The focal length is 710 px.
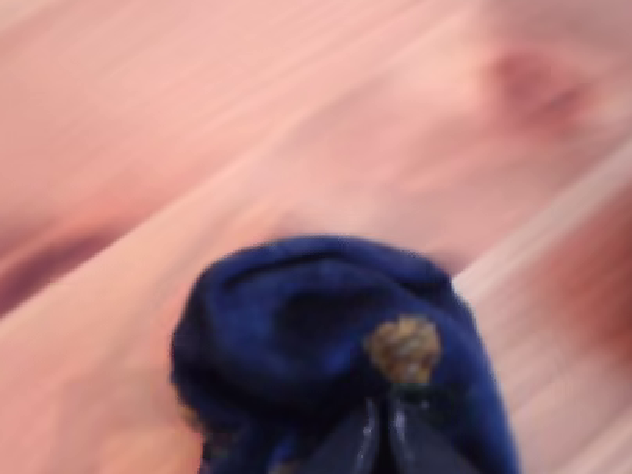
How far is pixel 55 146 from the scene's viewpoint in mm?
142

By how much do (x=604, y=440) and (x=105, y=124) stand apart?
0.399ft

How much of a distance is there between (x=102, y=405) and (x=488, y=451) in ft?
0.238

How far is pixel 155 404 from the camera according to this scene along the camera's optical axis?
13.6 cm

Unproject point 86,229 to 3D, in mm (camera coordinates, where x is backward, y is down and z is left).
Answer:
(-140, -1, 44)

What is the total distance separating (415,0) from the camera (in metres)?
0.157

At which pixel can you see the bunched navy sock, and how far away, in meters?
(305,337), 0.123 meters

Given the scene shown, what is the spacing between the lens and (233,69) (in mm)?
149

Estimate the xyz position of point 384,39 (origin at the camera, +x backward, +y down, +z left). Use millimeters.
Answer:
(-155, -43, -15)

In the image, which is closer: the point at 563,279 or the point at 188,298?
the point at 188,298

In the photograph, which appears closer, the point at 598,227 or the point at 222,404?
the point at 222,404

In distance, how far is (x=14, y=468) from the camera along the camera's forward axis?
0.431ft

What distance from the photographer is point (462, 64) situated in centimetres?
15.6

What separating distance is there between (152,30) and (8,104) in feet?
0.103

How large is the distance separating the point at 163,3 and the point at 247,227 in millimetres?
49

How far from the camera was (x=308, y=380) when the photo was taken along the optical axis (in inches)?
4.74

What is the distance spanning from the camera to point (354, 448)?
10.7 cm

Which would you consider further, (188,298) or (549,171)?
(549,171)
